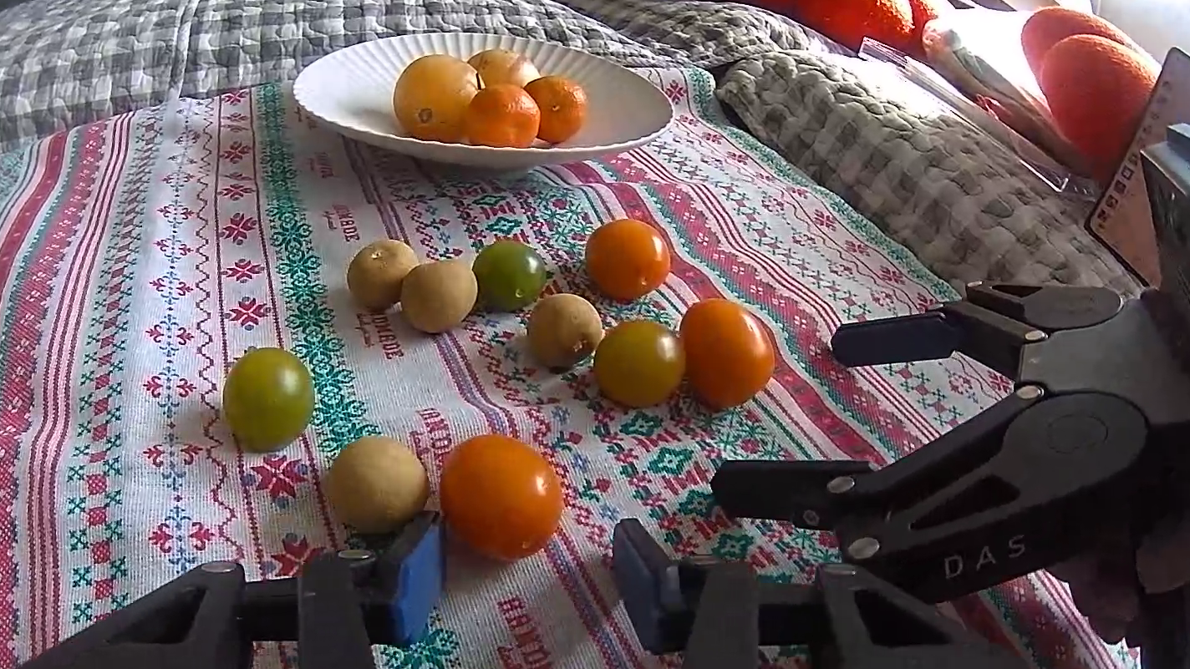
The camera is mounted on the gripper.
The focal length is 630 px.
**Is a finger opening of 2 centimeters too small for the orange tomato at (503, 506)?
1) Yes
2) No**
1

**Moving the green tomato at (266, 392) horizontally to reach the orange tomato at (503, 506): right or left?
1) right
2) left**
1

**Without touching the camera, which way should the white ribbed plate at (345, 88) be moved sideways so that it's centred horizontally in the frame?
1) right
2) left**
1

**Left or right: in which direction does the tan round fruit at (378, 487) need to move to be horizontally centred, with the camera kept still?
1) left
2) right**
2

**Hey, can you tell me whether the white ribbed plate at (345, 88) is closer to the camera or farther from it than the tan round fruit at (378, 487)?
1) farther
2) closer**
1

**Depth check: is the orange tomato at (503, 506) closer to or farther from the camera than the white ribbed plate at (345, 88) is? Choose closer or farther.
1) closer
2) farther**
1

